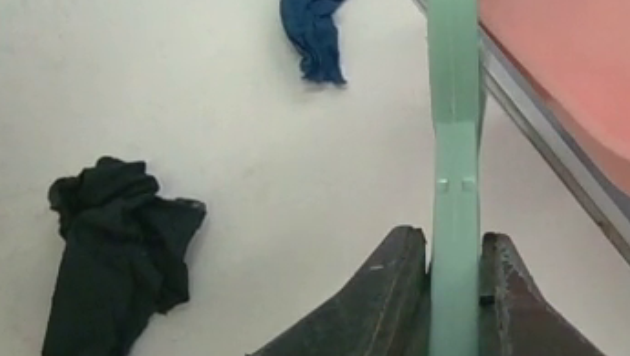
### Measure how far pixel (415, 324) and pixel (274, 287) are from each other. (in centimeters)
About 21.6cm.

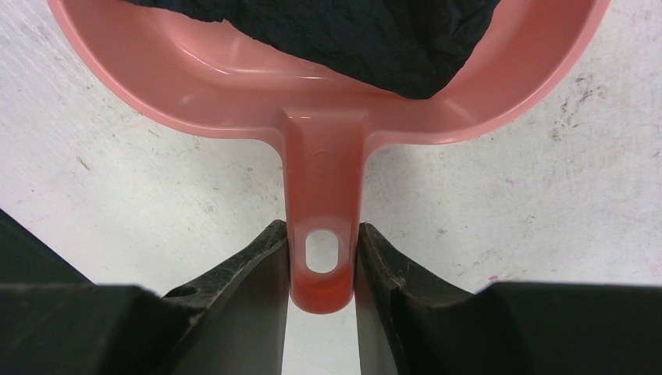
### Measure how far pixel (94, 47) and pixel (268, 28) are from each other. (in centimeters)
About 4.9cm.

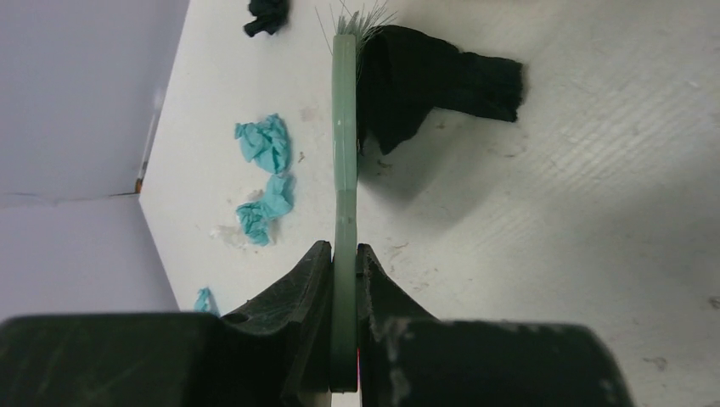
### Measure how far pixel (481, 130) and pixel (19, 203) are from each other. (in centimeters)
About 75.9cm.

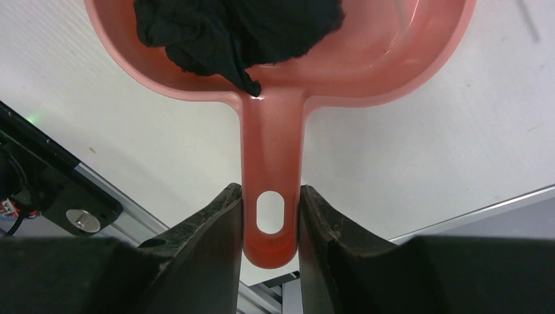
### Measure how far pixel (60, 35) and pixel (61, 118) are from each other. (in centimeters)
About 6.0cm.

